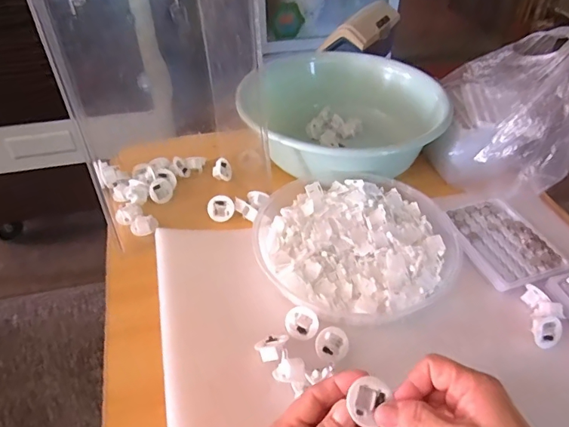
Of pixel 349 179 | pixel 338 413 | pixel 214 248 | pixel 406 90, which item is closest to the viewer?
pixel 338 413

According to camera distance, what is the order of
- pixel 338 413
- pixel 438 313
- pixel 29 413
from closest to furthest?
1. pixel 338 413
2. pixel 438 313
3. pixel 29 413

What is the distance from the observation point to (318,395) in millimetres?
320

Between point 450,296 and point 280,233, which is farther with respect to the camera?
point 280,233

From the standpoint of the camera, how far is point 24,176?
1.359 meters

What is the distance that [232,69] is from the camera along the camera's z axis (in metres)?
0.560

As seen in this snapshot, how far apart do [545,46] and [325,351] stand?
542 mm

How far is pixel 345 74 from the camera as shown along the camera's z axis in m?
0.780

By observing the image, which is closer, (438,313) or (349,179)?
(438,313)

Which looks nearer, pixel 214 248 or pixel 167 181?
pixel 214 248

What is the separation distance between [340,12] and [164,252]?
1805mm

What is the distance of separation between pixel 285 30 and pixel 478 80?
1354mm

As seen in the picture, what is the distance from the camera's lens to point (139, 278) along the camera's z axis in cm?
51.9

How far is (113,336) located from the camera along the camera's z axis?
0.459 metres

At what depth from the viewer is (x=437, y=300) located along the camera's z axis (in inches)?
18.39

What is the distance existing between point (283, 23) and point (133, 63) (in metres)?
1.422

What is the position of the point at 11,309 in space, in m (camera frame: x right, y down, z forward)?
(-0.798, 0.284, 1.363)

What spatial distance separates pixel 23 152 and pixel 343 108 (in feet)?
3.213

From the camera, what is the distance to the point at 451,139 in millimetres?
628

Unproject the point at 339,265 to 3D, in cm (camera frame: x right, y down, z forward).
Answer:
(6.1, 5.7, 49.2)

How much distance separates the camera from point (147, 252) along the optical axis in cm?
54.6

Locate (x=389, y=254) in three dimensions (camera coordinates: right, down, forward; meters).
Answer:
(0.115, 0.045, 0.493)

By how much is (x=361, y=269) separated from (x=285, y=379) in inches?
5.88
